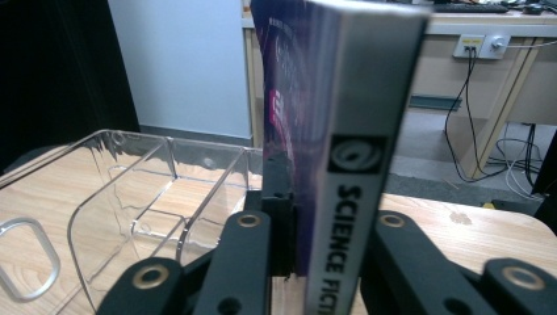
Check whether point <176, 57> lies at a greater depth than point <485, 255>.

Yep

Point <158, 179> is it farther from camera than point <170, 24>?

Nope

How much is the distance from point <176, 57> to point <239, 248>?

About 166cm apart.

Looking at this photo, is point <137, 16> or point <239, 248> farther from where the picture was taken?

Point <137, 16> is deeper.

